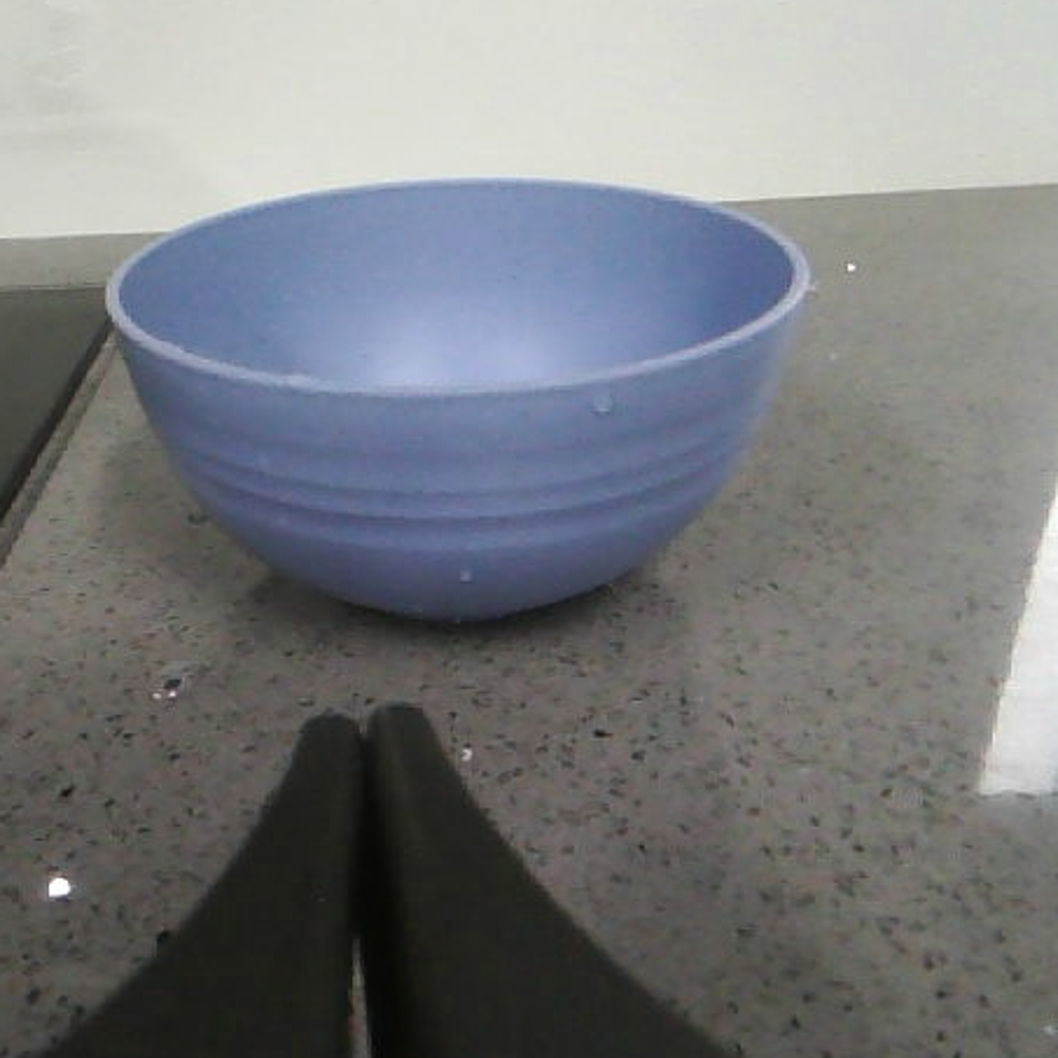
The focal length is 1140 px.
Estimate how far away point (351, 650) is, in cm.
25.1
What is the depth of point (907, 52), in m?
0.55
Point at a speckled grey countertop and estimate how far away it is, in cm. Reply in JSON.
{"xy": [788, 741], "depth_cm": 21.8}
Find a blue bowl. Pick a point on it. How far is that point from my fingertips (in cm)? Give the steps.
Where the fingertips would meet: pixel (382, 795), depth ≈ 11.7 cm
Blue bowl: pixel (454, 393), depth ≈ 18.6 cm
Forward = object depth - fingertip depth = 18.6 - 11.7 = 6.9 cm
Right of the fingertips ≈ 1.2 cm
Down from the fingertips ≈ -4.7 cm
Distance = sqrt(forward^2 + right^2 + down^2) = sqrt(6.9^2 + 1.2^2 + (-4.7)^2) = 8.4 cm
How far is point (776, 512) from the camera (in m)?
0.29
